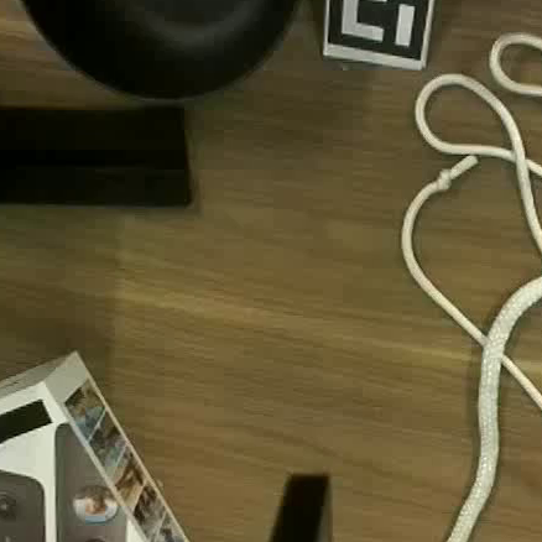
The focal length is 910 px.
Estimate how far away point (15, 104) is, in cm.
61.9
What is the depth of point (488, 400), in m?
0.67
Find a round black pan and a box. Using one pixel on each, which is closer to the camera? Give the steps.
Round black pan: pixel (162, 8), depth ≈ 58.2 cm
Box: pixel (41, 484), depth ≈ 66.8 cm
Depths: 58.2 < 66.8
Closer to the camera: round black pan
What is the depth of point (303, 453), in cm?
70.8
